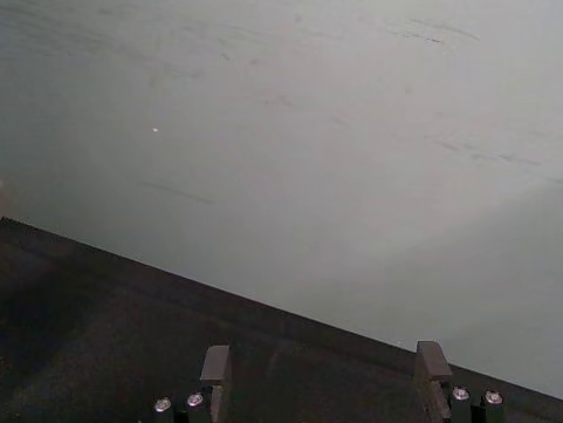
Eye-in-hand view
What's the depth to the spot at [215, 86]?
[a] 660 mm
[b] 1416 mm
[a] 660 mm
Please report the distance between the lens and the spot at [22, 215].
[a] 1350 mm
[b] 804 mm
[c] 2268 mm
[d] 3808 mm
[b] 804 mm
camera to the spot at [13, 301] distance pls
[a] 587 mm
[b] 998 mm
[c] 346 mm
[c] 346 mm
Please verify whether the lens is less than 2000 mm from the spot at [383, 117].
[a] Yes
[b] No
[a] Yes
Depth of the spot at [366, 19] from the viewer?
[a] 279 mm
[b] 588 mm
[b] 588 mm
How far away does the spot at [128, 350] sit from the point where this was shot?
[a] 126 mm
[b] 203 mm
[c] 326 mm
[d] 79 mm
[c] 326 mm
